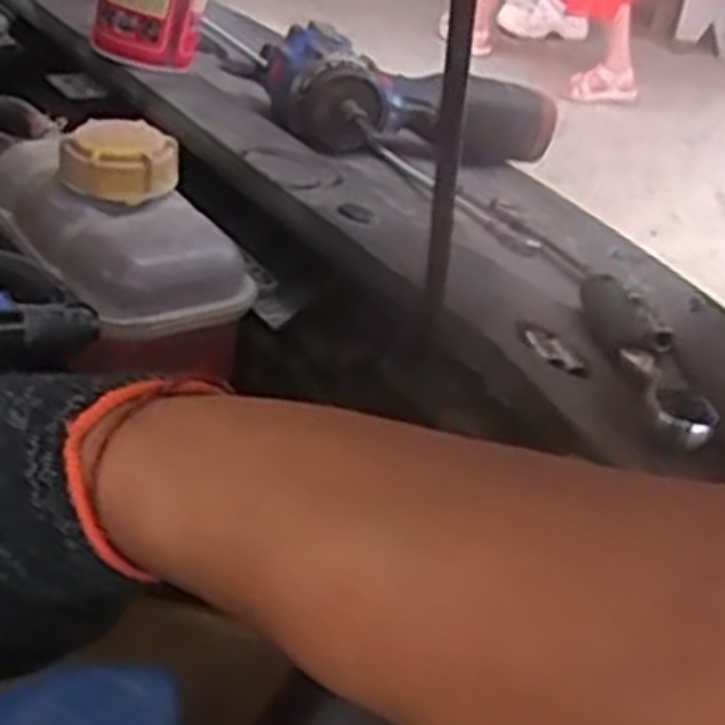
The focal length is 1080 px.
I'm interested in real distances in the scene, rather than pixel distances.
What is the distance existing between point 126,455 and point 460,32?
160mm

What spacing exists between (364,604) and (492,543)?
0.101 feet

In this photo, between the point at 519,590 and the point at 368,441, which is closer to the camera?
the point at 519,590

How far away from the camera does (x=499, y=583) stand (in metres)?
0.22

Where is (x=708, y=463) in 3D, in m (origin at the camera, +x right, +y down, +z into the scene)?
(0.129, 0.038, 0.403)

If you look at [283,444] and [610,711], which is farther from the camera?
[283,444]

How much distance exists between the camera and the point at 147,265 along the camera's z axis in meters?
0.49

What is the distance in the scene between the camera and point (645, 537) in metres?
0.22

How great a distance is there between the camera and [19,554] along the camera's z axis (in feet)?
0.92

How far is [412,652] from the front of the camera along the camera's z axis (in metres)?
0.23

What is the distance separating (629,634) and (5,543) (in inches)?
6.45

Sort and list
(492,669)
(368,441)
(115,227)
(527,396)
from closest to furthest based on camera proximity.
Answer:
(492,669), (368,441), (527,396), (115,227)

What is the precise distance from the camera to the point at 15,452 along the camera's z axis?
0.28 metres

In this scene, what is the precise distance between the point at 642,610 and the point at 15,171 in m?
0.46

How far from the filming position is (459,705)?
0.22 metres

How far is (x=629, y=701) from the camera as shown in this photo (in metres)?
0.20

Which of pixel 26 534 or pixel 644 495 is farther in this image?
pixel 26 534

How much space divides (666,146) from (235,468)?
2.47m

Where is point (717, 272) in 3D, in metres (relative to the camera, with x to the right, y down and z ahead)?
(0.749, -0.190, 2.276)

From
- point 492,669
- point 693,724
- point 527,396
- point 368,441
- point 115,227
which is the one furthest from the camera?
point 115,227

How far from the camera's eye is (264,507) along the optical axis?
0.819ft

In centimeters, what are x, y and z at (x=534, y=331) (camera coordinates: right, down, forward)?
(7.5, -1.4, 47.0)

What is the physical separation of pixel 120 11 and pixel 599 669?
1.868 ft
